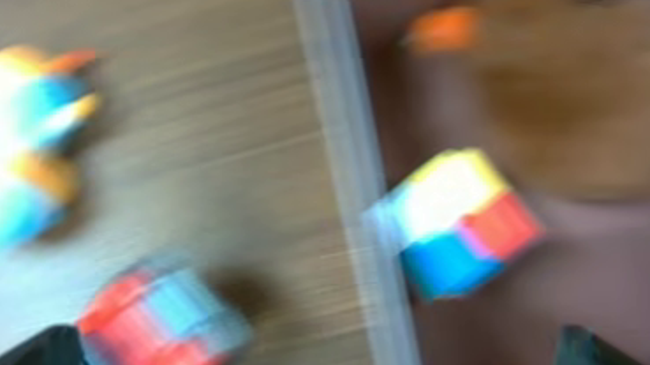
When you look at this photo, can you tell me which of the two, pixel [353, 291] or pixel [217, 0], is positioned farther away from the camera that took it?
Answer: pixel [217, 0]
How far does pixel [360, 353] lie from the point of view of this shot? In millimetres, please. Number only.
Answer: 294
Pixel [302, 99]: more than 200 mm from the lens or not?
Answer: Yes.
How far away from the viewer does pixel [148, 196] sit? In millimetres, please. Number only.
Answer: 323
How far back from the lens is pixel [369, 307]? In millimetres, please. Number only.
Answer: 299
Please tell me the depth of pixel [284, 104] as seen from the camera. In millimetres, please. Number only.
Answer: 328
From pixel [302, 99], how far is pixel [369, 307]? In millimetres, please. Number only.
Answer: 121
